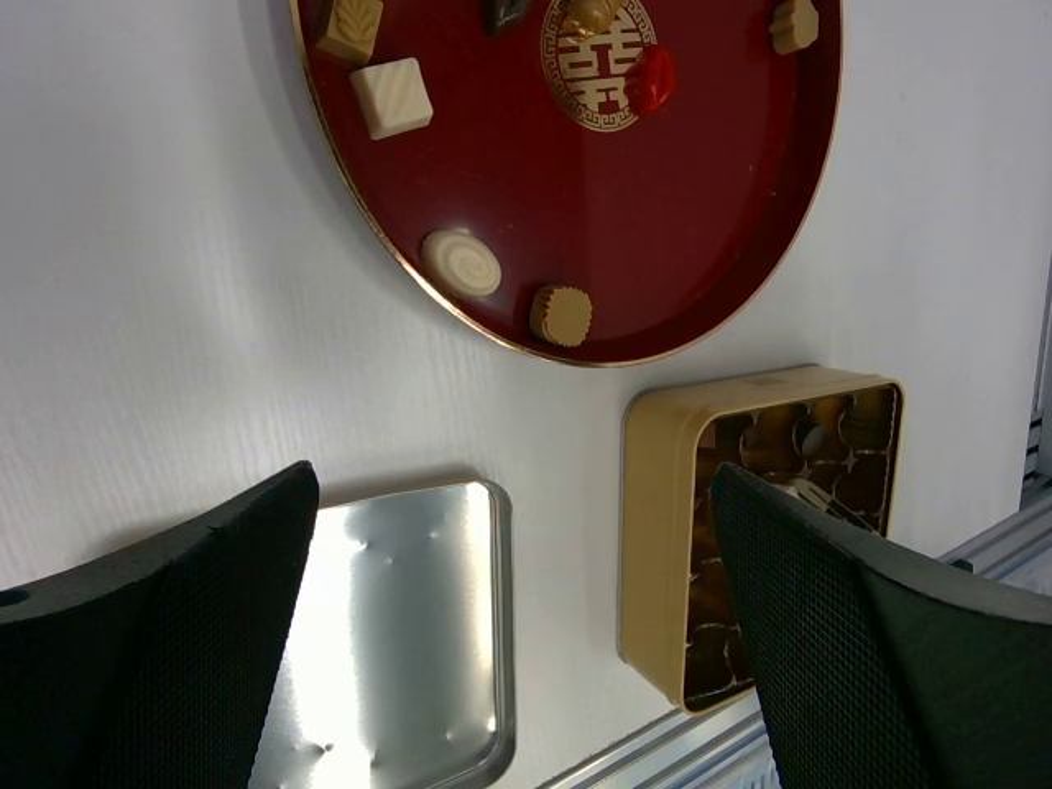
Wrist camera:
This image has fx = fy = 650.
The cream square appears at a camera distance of 25.5 cm.
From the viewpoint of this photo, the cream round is 28.5 cm away.
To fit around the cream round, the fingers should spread 3.4 cm.
